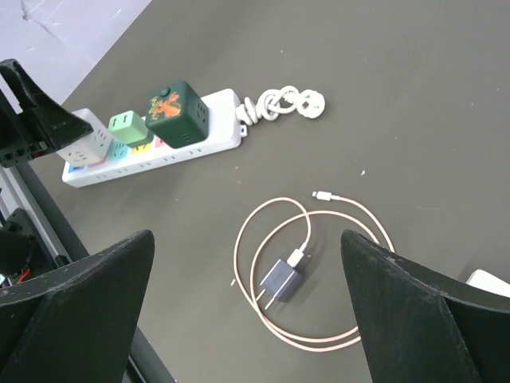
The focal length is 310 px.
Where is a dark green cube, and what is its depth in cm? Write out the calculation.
Position in the image: (177, 104)
Edge pixels: (145, 126), (206, 106)
Span in pixels = √((206 - 145)² + (126 - 106)²) = 64 px
Real span ≈ 7.9 cm
Distance from the camera = focal length · real span / span in pixels = 310 · 7.9 / 64 = 38.3 cm
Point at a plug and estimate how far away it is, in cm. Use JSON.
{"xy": [279, 281], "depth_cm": 29.9}
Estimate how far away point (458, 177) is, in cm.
29.8
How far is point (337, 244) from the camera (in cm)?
31.9
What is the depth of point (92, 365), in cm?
9.1
